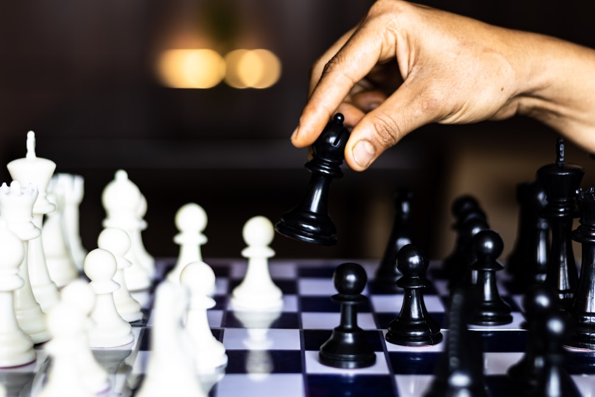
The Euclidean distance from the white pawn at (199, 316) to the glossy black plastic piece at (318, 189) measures 10.5 centimeters.
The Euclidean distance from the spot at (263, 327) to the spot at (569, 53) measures 24.2 centimeters.
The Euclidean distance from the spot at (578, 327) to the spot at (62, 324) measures 24.0 centimeters.
